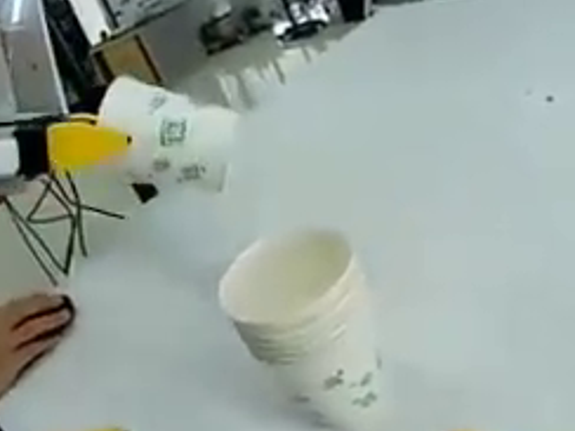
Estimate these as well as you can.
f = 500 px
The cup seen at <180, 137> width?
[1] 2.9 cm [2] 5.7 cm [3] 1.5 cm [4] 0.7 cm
2
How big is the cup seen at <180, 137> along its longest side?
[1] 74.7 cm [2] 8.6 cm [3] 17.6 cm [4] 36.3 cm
2
